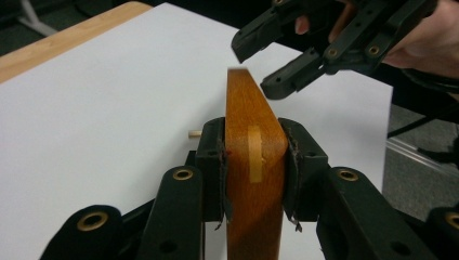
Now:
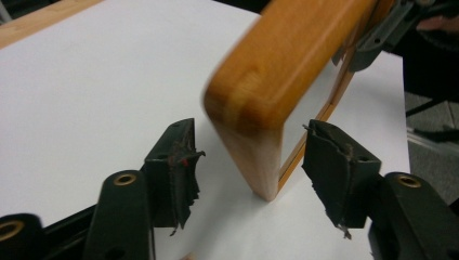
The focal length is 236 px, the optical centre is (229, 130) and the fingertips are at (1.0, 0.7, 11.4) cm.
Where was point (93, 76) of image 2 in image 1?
[115, 92]
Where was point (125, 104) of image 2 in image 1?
[140, 119]
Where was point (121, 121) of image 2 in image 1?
[137, 134]
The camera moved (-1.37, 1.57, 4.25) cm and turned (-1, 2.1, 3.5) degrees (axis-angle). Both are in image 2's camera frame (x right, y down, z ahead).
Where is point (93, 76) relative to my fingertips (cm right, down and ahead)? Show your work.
In image 1: (115, 92)
Lens distortion: small
With the camera's turn undone = (115, 92) rotated by (1, -2.1, -3.5) degrees = (102, 94)
Shift in y = 94 − 76 = 18 px
Pixels from centre = 94 − 130 = -36 px
Depth = (focal length × move down − pixels from centre × move ahead) / shift = (236 × 1.57 − (-36) × 4.25) / 18 = (370.52 − (-153)) / 18 = 523.52 / 18 = 29.1 cm
Right of the camera = (x − centre x) × depth / focal length = (93 − 229) × 29.1 / 236 = -16.8 cm
Down from the camera = (y − centre y) × depth / focal length = (76 − 130) × 29.1 / 236 = -6.7 cm
Offset = (right, down, depth) − fingertips = (-16.8, -6.7, 29.1) − (1.0, 0.7, 11.4) = (-17.8, -7.4, 17.7) cm
Would closing now pinch that exact spot? no
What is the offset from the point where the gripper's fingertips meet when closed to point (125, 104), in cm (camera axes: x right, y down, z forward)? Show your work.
In image 1: (140, 119)
Lens distortion: small
With the camera's turn undone = (140, 119) rotated by (1, -2.1, -3.5) degrees = (129, 120)
Shift in y = 120 − 104 = 16 px
Pixels from centre = 120 − 130 = -10 px
Depth = (focal length × move down − pixels from centre × move ahead) / shift = (236 × 1.57 − (-10) × 4.25) / 16 = (370.52 − (-42.5)) / 16 = 413.02 / 16 = 25.8 cm
Right of the camera ≈ -11.6 cm
Down from the camera ≈ -2.8 cm
Offset = (right, down, depth) − fingertips = (-11.6, -2.8, 25.8) − (1.0, 0.7, 11.4) = (-12.6, -3.5, 14.4) cm
Would closing now pinch that exact spot? no
